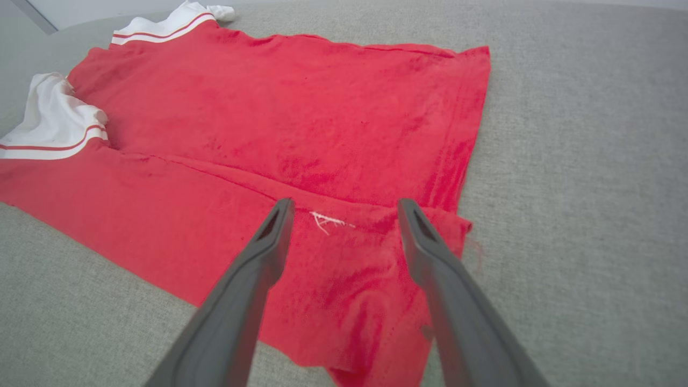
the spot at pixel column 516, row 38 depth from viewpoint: 0.220 m.
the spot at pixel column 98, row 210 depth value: 0.190 m.
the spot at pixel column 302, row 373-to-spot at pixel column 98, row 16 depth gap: 0.532 m.
